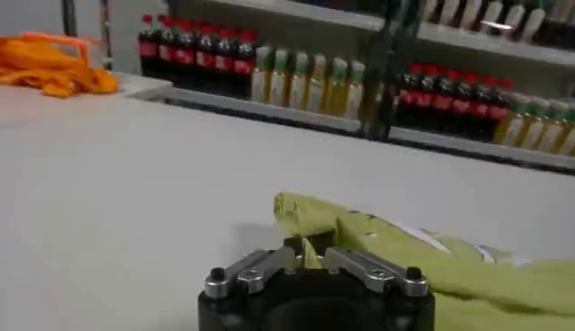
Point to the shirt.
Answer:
(395, 252)

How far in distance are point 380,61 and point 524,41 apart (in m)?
0.532

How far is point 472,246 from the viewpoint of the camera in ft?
1.031

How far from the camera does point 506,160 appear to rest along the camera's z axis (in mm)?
1306

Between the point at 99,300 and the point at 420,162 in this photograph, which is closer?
the point at 99,300

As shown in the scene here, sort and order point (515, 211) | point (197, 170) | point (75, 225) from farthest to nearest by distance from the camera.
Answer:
point (515, 211) → point (197, 170) → point (75, 225)

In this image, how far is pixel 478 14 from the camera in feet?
3.381

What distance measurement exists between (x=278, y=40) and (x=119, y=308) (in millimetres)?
1327

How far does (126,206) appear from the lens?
27.4 cm

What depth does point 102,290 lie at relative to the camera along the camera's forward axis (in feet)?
0.617

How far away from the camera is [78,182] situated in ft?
0.975

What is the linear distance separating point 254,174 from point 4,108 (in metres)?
0.402

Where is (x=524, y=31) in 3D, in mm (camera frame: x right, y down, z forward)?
(829, -485, 1035)

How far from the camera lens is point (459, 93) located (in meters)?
1.097

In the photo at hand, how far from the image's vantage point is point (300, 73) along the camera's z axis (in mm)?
1093

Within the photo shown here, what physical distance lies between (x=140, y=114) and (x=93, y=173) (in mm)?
243

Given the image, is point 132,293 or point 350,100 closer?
point 132,293

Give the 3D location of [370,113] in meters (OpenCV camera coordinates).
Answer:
(0.291, -0.196, 1.047)
